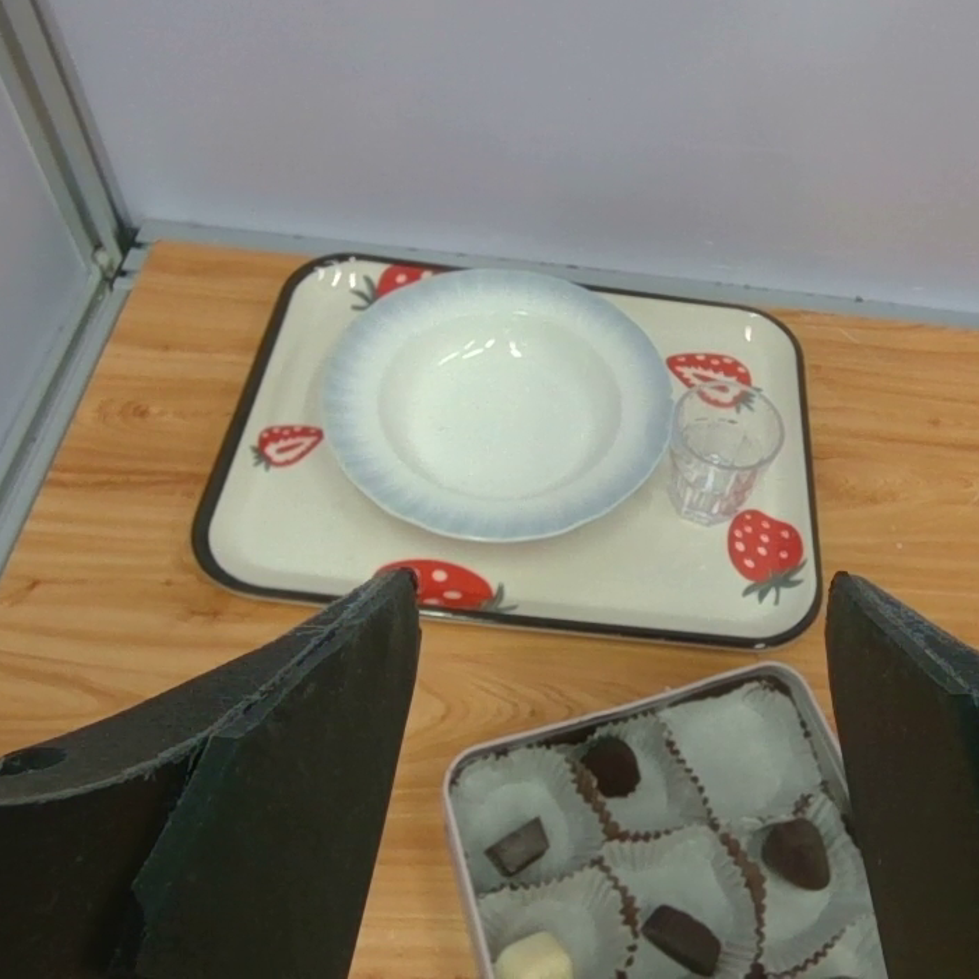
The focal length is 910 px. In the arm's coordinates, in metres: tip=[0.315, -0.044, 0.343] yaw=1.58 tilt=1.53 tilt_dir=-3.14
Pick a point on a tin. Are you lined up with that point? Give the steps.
Tin: at (455, 833)
Where the gripper would land if lowered vertically: (522, 964)
Gap right in the image ≈ -0.036 m
Gap up in the image ≈ 0.044 m
Image right, in the arm's axes = (cos(yaw), sin(yaw)) = (cos(1.58), sin(1.58)) = (-0.009, 1.000)
Image up, in the arm's axes = (-sin(yaw), cos(yaw)) = (-1.000, -0.009)
Move = gap right * image right + gap up * image up = -0.036 * (-0.009, 1.000) + 0.044 * (-1.000, -0.009) = (-0.044, -0.036) m
Goal = tip + move = (0.315, -0.044) + (-0.044, -0.036) = (0.271, -0.080) m
Length of the move = sqrt((-0.044)^2 + (-0.036)^2) = 0.057 m
Lined up (within 0.02 m)? 0.057 >= 0.02, so no
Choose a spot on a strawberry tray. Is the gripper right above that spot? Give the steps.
Strawberry tray: at (559, 571)
Where the gripper would land if lowered vertically: (522, 964)
Gap right in the image ≈ 0.005 m
Gap up in the image ≈ 0.204 m
Image right, in the arm's axes = (cos(yaw), sin(yaw)) = (cos(1.58), sin(1.58)) = (-0.009, 1.000)
Image up, in the arm's axes = (-sin(yaw), cos(yaw)) = (-1.000, -0.009)
Move = gap right * image right + gap up * image up = 0.005 * (-0.009, 1.000) + 0.204 * (-1.000, -0.009) = (-0.204, 0.003) m
Goal = tip + move = (0.315, -0.044) + (-0.204, 0.003) = (0.111, -0.041) m
Length of the move = sqrt((-0.204)^2 + 0.003^2) = 0.204 m
Lined up (within 0.02 m)? 0.204 >= 0.02, so no
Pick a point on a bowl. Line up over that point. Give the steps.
Bowl: at (496, 404)
Where the gripper would land if lowered vertically: (522, 964)
Gap right in the image ≈ -0.042 m
Gap up in the image ≈ 0.311 m
Image right, in the arm's axes = (cos(yaw), sin(yaw)) = (cos(1.58), sin(1.58)) = (-0.009, 1.000)
Image up, in the arm's axes = (-sin(yaw), cos(yaw)) = (-1.000, -0.009)
Move = gap right * image right + gap up * image up = -0.042 * (-0.009, 1.000) + 0.311 * (-1.000, -0.009) = (-0.311, -0.045) m
Goal = tip + move = (0.315, -0.044) + (-0.311, -0.045) = (0.004, -0.089) m
Length of the move = sqrt((-0.311)^2 + (-0.045)^2) = 0.314 m
Already lined up (within 0.02 m)? 0.314 >= 0.02, so no
